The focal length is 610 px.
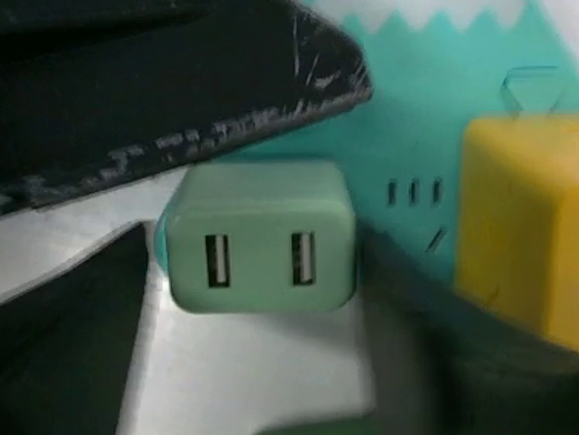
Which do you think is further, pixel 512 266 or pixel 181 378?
pixel 181 378

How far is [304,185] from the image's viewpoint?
12.9 centimetres

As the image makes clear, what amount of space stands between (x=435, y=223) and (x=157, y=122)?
0.099 m

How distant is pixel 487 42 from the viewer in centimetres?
16.2

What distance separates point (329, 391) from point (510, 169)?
0.366 ft

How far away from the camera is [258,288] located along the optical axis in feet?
0.403

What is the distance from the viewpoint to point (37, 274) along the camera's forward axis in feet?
0.685

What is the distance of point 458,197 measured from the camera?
17.0cm

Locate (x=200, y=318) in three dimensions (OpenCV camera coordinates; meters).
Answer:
(-0.031, 0.034, 0.210)

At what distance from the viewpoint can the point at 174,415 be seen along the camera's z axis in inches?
8.46

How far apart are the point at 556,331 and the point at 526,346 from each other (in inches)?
1.78

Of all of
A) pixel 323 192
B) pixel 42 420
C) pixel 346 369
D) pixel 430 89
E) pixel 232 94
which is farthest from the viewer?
pixel 346 369

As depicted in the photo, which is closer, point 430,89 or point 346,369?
point 430,89

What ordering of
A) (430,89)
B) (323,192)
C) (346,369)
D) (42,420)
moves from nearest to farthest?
(42,420), (323,192), (430,89), (346,369)

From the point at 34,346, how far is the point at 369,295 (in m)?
0.071

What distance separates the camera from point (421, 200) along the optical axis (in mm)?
170

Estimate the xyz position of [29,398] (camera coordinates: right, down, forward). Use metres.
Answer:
(-0.033, 0.023, 0.078)

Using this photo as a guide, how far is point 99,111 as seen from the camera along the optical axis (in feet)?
0.304

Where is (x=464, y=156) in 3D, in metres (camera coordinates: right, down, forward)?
(0.047, -0.017, 0.162)

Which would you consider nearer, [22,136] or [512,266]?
[22,136]

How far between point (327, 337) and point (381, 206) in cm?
6.1

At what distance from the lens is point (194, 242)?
118 mm
